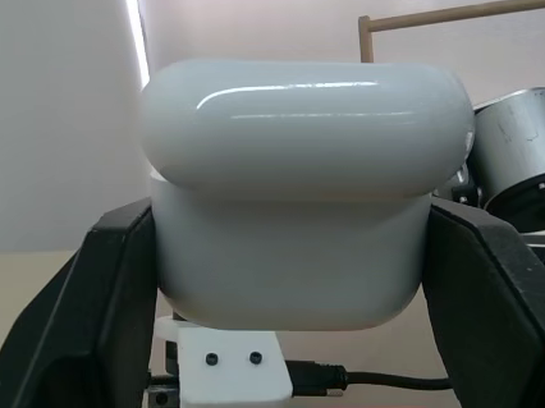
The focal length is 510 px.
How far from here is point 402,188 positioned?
0.079m

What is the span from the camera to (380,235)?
0.089 meters

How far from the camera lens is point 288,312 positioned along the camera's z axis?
0.094m

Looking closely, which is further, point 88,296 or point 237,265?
point 237,265

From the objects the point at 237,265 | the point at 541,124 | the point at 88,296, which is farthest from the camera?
the point at 541,124

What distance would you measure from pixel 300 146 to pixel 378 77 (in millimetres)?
16

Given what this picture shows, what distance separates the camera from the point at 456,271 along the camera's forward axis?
0.273 ft

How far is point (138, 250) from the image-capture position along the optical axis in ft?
0.267

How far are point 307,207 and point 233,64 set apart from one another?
0.027 metres

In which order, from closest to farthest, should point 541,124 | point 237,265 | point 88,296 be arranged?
point 88,296 → point 237,265 → point 541,124

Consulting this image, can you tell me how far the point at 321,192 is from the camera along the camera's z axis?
7.9 cm

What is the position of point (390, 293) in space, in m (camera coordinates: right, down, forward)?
(0.021, 0.016, 0.093)

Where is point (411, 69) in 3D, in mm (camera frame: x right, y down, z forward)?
(22, -21, 79)

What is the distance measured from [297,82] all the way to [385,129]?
15 mm

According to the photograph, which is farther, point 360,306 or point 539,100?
point 539,100

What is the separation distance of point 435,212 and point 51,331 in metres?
0.065

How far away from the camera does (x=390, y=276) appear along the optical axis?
0.301 ft

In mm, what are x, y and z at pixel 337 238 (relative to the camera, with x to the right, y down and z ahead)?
(11, 6, 89)

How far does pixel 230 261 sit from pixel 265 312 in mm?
12

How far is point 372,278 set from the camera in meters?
0.092

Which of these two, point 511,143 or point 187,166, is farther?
point 511,143

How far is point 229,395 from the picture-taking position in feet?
0.728
